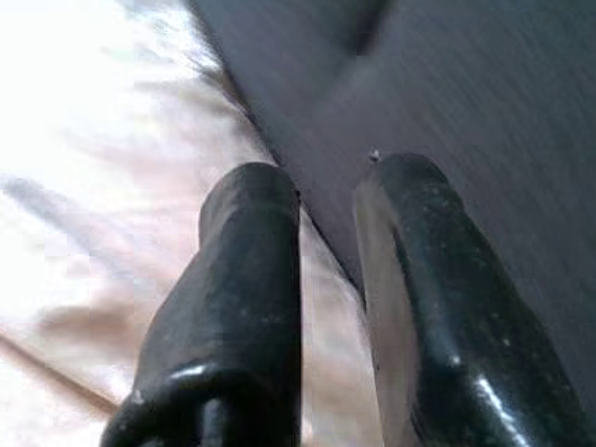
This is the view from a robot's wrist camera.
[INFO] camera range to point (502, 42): 21.5 cm
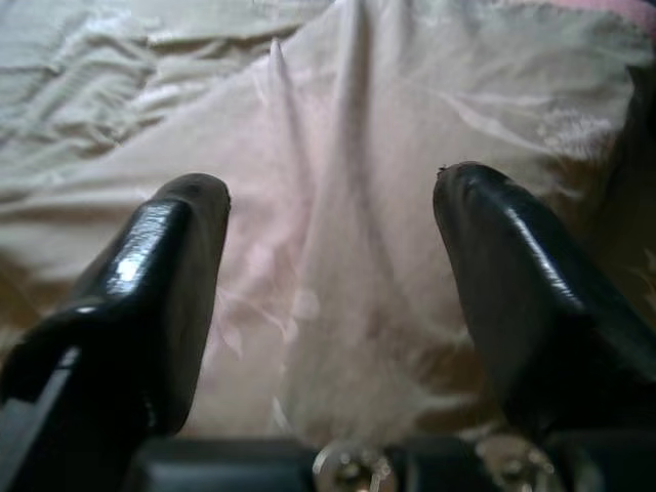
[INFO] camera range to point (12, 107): 55.0 cm
